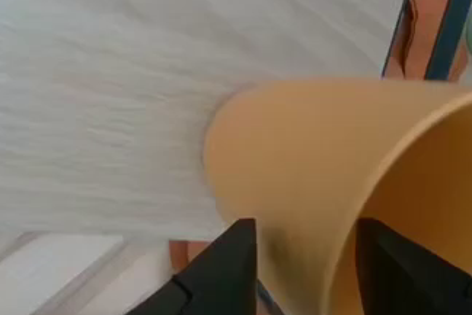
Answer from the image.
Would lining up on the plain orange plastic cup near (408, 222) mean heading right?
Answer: yes
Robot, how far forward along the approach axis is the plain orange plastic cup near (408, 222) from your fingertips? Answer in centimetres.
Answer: 4.1
